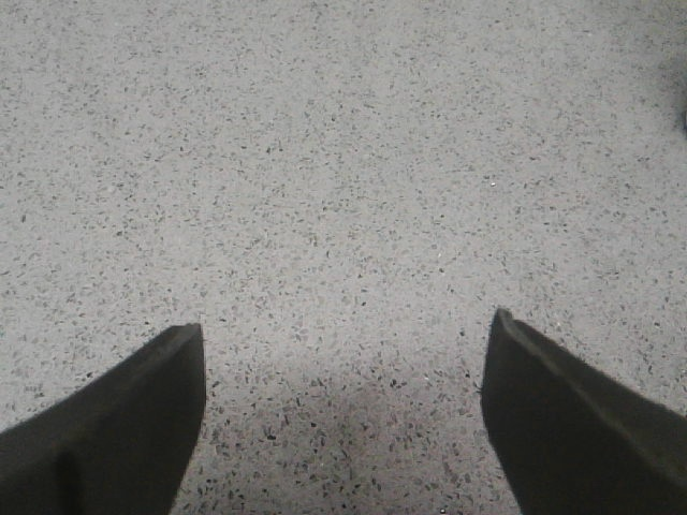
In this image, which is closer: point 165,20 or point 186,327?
Point 186,327.

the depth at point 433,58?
Approximately 340 mm.

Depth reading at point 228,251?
Approximately 261 mm.

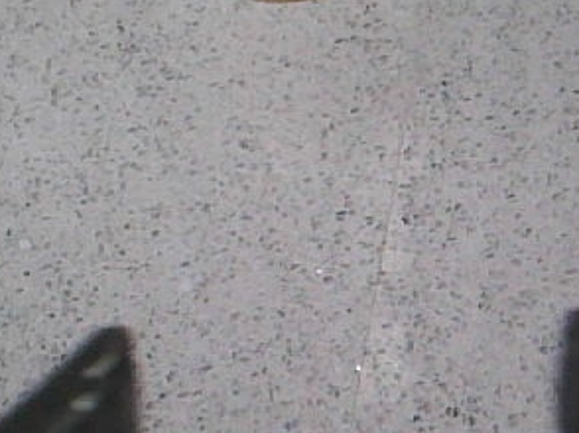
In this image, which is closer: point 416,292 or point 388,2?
Point 416,292.

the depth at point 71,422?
Approximately 92 mm.

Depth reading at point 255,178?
Approximately 340 mm.

